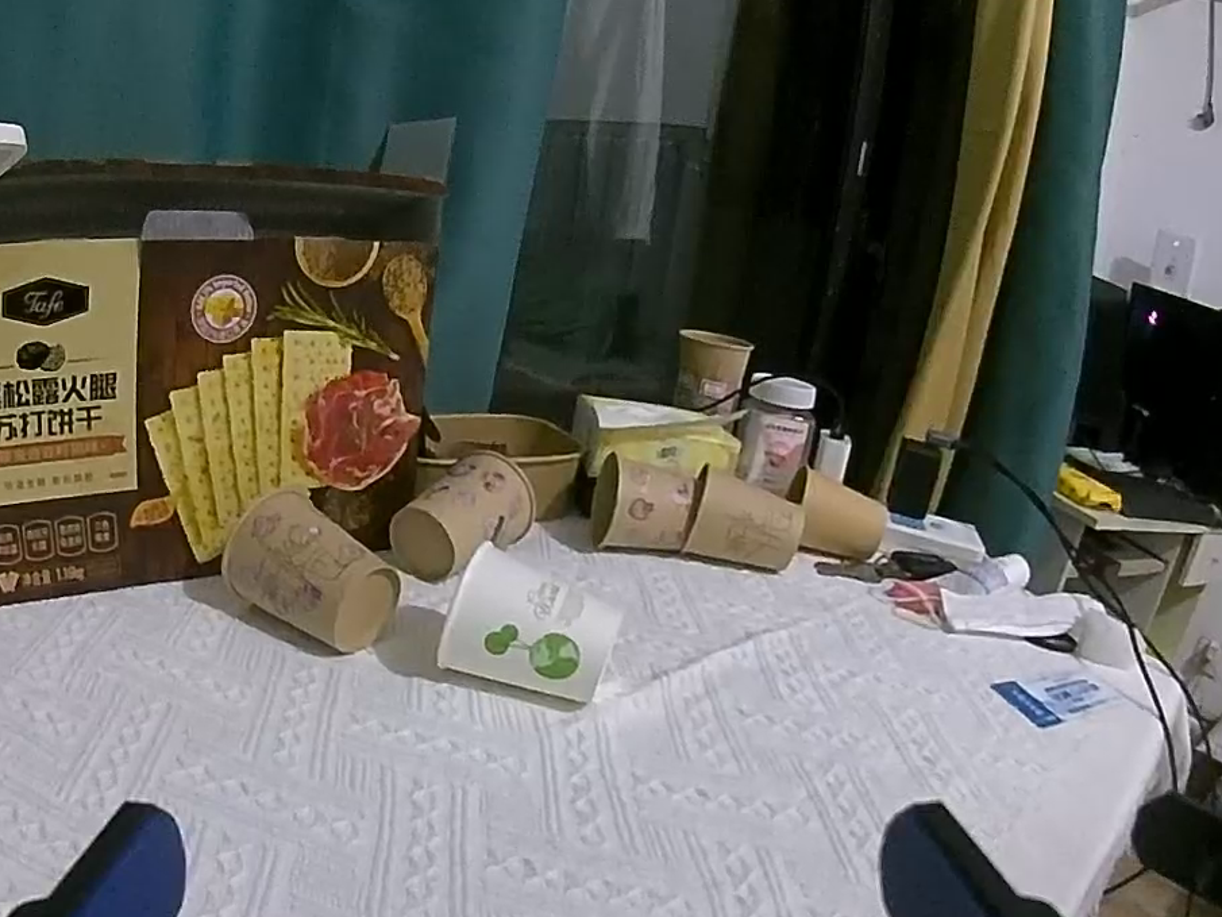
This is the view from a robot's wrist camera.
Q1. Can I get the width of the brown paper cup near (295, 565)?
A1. It measures about 61 mm.

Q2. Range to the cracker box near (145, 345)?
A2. Looks like 429 mm.

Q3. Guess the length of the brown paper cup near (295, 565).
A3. 103 mm, roughly.

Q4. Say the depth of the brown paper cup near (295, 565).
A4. The camera is 440 mm from the brown paper cup near (295, 565).

